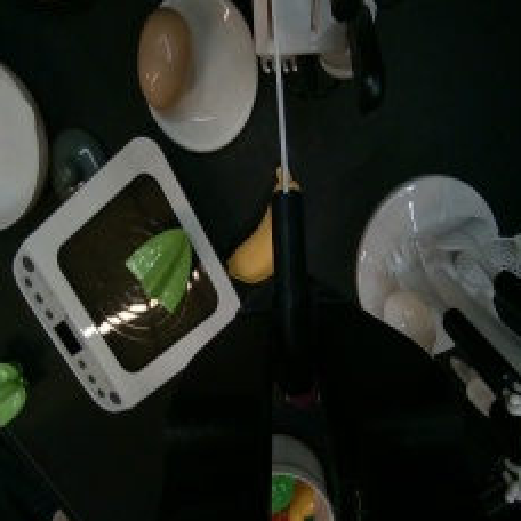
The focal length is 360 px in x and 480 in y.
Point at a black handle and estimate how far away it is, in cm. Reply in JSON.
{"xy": [490, 364], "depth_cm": 18.8}
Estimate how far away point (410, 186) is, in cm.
32.9
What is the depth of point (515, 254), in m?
0.291
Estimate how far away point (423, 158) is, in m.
0.331
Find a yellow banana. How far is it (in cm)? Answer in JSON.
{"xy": [252, 261], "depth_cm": 32.5}
